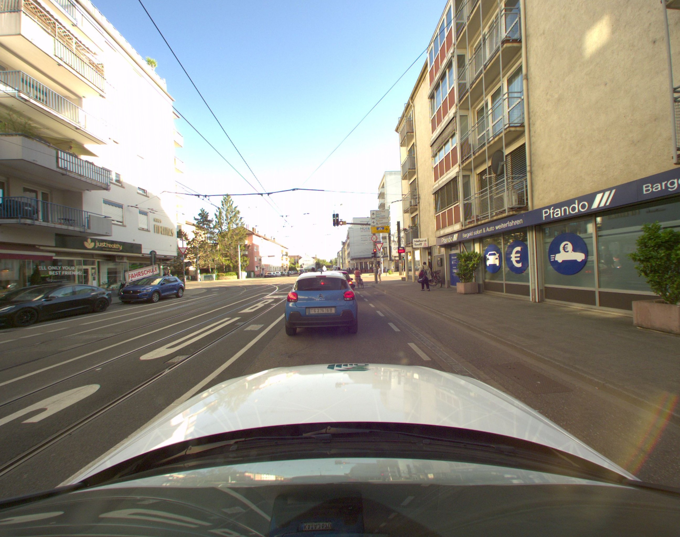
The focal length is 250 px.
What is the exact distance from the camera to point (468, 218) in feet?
37.0

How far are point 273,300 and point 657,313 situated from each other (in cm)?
1245

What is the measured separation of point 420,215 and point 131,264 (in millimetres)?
25724

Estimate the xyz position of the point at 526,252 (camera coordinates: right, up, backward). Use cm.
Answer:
(629, 48, -880)

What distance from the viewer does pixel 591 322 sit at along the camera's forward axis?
17.7 ft

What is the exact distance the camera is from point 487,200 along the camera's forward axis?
32.0 feet

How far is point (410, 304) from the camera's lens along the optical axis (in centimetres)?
1035

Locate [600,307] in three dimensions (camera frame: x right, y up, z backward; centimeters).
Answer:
(640, -100, -635)

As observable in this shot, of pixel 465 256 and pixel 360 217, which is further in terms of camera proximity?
pixel 360 217

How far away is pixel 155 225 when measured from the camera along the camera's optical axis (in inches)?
842

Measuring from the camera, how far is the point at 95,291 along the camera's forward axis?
1183cm

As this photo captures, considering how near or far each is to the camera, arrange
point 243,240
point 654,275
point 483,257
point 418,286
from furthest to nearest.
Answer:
point 243,240 > point 418,286 > point 483,257 > point 654,275

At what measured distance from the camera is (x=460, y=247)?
13.3 metres

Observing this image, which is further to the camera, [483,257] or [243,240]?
[243,240]

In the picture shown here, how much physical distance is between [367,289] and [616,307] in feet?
44.0

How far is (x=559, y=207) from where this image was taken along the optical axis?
6.80m

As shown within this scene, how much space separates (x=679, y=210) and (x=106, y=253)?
2509cm

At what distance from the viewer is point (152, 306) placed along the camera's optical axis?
13.4 m

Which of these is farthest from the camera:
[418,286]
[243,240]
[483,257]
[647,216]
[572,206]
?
[243,240]

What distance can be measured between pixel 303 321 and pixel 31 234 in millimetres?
16461

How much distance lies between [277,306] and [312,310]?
5.45m

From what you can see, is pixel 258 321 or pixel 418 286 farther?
pixel 418 286

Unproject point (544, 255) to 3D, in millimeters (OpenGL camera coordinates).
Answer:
(6250, 348, -7963)
